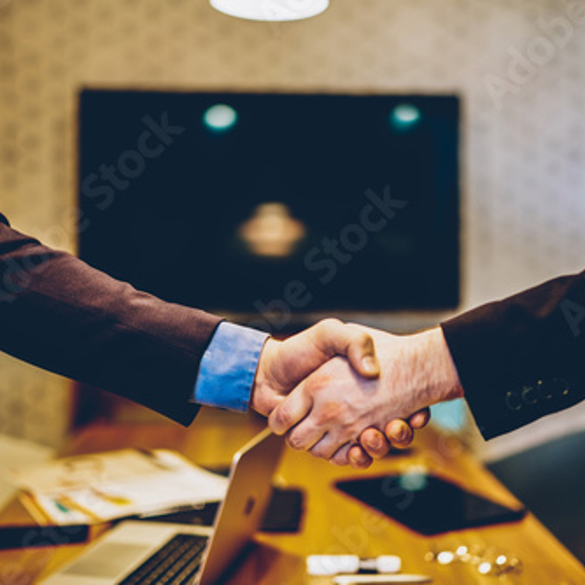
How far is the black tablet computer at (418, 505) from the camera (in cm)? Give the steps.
Opposite edges: (333, 485), (527, 513)
Actual span ≈ 39.6 cm
Apparent span = √((527 - 333)² + (513 - 485)²) = 196 px
Focal length ≈ 640 px
Depth = focal length × actual span / apparent span = 640 × 39.6 / 196 = 129.3 cm
